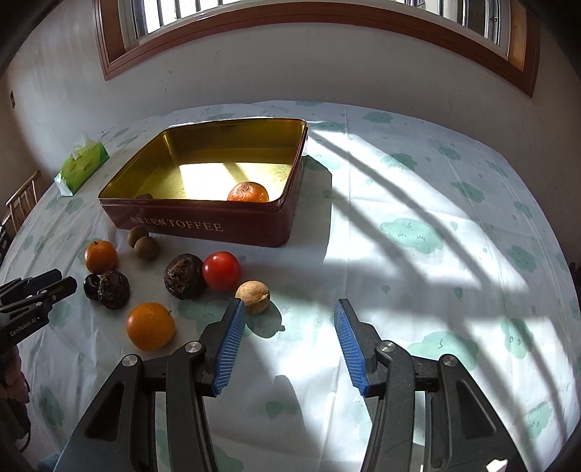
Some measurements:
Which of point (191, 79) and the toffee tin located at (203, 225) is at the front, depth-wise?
Looks like the toffee tin located at (203, 225).

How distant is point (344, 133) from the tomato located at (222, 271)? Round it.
I get 0.31 meters.

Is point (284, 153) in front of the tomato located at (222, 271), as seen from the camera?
no

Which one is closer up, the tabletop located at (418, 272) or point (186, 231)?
I'd say the tabletop located at (418, 272).

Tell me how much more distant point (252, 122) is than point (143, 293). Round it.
About 0.10 meters.

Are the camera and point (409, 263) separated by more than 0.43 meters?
no

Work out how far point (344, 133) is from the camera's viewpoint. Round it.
Roughly 0.34 meters.

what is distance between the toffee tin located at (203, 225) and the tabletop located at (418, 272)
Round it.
Best guess: 0.20 meters.

